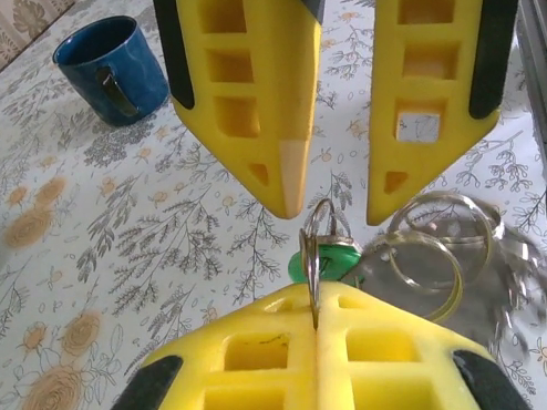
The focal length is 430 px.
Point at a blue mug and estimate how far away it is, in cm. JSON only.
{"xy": [107, 62], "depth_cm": 40.4}
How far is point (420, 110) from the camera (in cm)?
9.0
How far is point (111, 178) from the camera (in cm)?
41.1
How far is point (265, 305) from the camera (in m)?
0.080
